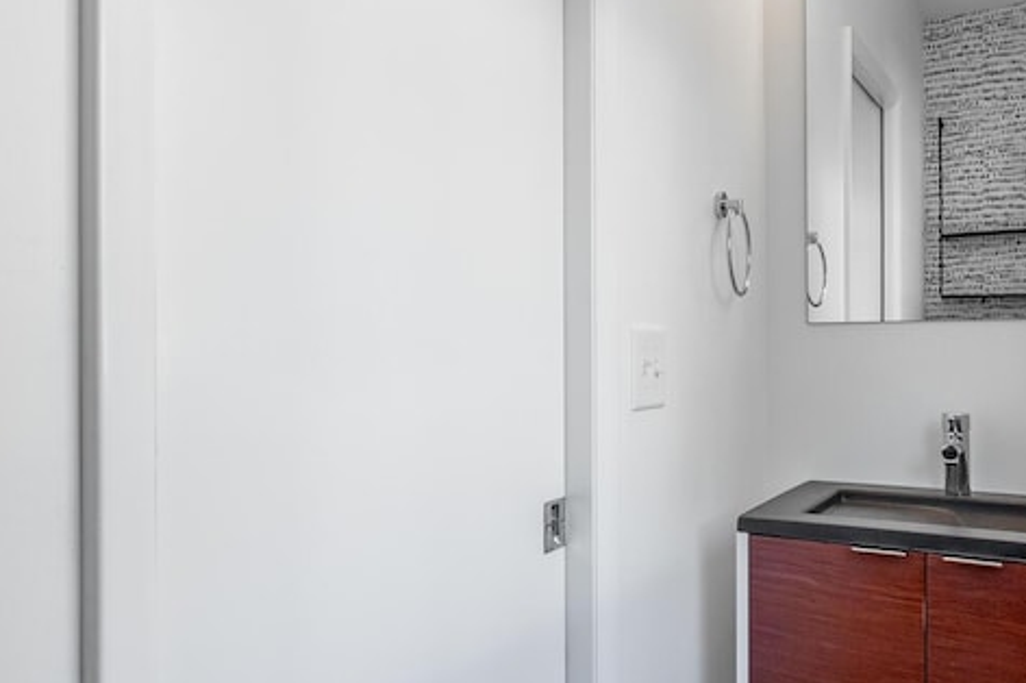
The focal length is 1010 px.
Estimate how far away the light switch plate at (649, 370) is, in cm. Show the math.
Opposite edges: (649, 328), (649, 411)
Actual size ~ 13.2 cm
Size in the image = 411 - 328 = 83 px
Distance from the camera = focal length * actual size / size in the image = 1010 * 13.2 / 83 = 160.6 cm
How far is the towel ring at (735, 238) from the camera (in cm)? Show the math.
Opposite edges: (724, 191), (746, 297)
Actual size ~ 21.3 cm
Size in the image = sqrt((746 - 724)**2 + (297 - 191)**2) = 108 px
Distance from the camera = focal length * actual size / size in the image = 1010 * 21.3 / 108 = 199.2 cm
